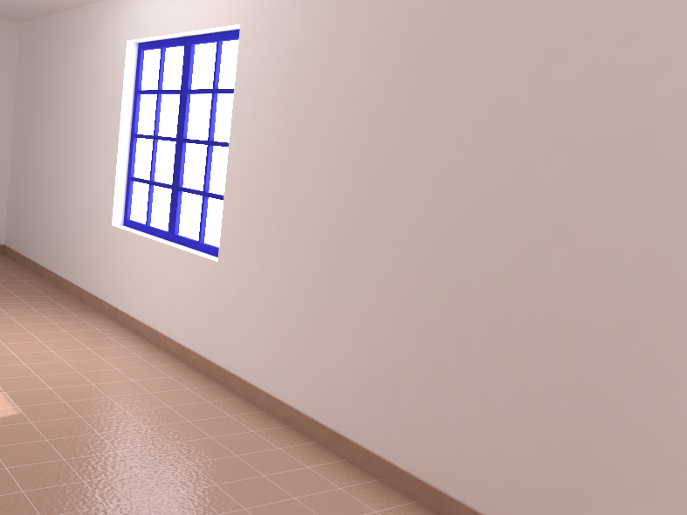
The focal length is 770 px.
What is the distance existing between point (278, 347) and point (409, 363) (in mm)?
1029

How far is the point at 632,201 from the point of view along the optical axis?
8.40 ft

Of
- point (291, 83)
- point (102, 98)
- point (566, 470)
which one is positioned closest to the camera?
point (566, 470)

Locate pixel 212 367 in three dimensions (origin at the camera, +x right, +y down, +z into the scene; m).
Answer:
(-0.80, 0.67, 4.73)

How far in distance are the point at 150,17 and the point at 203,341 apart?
7.98 feet

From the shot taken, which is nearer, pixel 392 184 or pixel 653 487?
pixel 653 487

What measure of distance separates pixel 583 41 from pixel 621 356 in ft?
3.59

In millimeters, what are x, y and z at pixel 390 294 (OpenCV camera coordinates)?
(211, 166, 3486)

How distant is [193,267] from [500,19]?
2710 mm

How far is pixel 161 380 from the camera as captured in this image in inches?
181

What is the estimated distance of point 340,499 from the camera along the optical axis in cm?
327

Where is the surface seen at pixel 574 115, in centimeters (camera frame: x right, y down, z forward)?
(82, -50, 273)

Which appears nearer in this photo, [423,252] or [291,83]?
[423,252]

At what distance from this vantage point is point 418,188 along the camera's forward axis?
11.0ft

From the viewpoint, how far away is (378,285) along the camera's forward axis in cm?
355

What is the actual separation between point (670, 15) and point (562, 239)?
2.68 ft

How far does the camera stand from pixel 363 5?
144 inches

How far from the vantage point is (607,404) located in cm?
263

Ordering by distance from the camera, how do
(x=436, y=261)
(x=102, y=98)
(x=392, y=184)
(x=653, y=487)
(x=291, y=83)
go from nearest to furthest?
1. (x=653, y=487)
2. (x=436, y=261)
3. (x=392, y=184)
4. (x=291, y=83)
5. (x=102, y=98)

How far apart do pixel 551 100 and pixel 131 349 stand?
3.43 m

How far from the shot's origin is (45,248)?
731cm

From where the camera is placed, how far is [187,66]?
528 cm

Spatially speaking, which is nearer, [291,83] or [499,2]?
[499,2]
